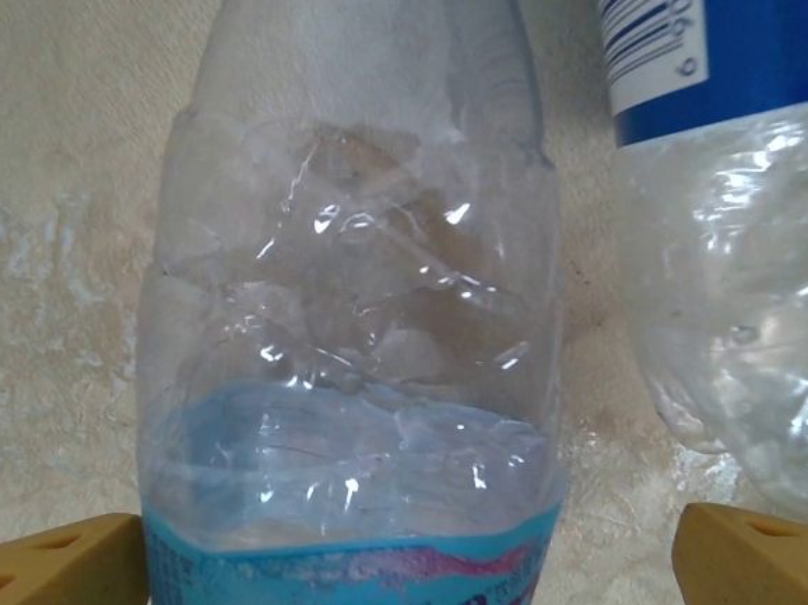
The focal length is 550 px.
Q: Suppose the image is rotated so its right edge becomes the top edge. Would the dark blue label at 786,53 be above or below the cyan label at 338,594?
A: above
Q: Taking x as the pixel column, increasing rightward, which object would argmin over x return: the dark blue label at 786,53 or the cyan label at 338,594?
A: the cyan label
